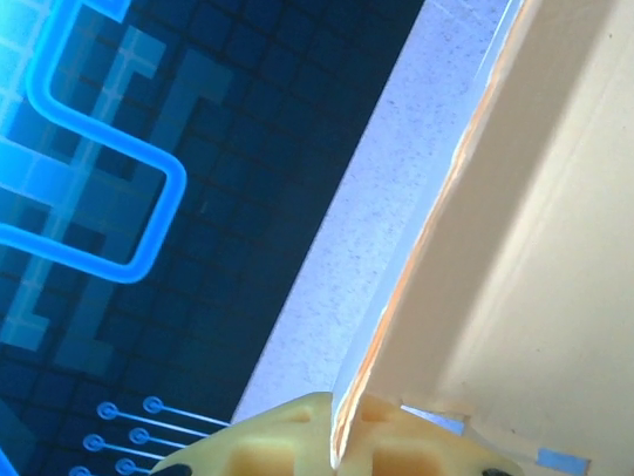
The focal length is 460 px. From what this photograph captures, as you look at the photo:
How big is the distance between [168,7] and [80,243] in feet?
0.744

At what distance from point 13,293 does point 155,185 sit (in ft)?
0.523

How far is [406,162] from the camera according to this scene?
1.209ft

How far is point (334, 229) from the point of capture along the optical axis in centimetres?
44.7

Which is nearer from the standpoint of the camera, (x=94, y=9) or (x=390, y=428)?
(x=390, y=428)

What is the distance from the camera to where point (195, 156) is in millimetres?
440

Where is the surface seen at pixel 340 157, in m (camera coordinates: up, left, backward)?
(0.083, -0.025, -0.478)

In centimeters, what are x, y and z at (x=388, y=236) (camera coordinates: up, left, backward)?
(0.1, -5.5, -34.7)

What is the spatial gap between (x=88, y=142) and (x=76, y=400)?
0.818 feet

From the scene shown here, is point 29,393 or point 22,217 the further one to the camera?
point 29,393

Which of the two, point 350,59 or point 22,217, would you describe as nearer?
point 22,217

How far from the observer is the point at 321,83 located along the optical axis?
1.509 feet

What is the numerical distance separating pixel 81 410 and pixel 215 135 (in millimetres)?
302

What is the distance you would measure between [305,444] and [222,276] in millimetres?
409

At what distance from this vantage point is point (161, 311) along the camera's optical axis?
1.495 ft

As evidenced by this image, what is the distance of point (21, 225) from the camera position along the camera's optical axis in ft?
1.343

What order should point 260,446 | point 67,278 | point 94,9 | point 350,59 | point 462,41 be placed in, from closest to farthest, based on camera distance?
point 260,446
point 462,41
point 94,9
point 67,278
point 350,59

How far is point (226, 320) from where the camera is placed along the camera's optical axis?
475mm

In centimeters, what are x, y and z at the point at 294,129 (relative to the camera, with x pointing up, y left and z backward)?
(10.8, 2.2, -46.0)

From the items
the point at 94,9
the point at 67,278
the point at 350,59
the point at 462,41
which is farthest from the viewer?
the point at 350,59

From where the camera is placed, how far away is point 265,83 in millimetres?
445

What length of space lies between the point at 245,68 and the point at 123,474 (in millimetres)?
432

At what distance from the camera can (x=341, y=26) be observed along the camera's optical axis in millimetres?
456
